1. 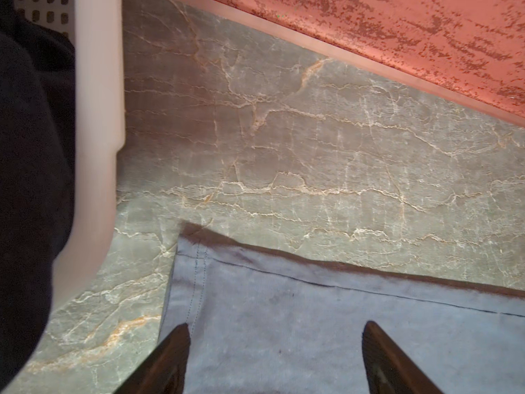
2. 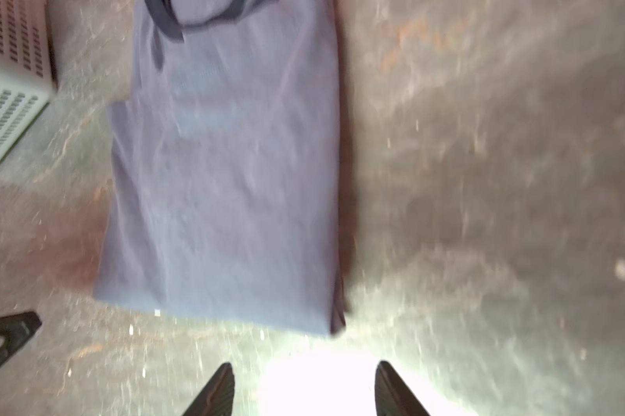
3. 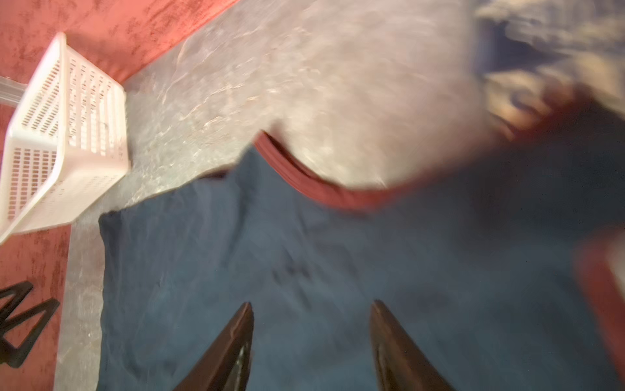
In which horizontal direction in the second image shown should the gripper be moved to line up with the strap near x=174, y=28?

left

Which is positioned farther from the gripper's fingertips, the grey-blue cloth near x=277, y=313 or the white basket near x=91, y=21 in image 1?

white basket

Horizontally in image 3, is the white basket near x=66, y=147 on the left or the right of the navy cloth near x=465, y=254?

left

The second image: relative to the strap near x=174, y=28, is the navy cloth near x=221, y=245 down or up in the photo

down

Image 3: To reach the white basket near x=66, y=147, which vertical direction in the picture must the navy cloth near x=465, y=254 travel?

up

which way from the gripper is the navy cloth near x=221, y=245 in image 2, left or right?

left

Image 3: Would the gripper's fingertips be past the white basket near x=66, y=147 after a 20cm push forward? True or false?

False.

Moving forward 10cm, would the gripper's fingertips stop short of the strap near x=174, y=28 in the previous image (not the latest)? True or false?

True.

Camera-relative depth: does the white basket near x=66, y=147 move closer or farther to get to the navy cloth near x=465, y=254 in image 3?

closer

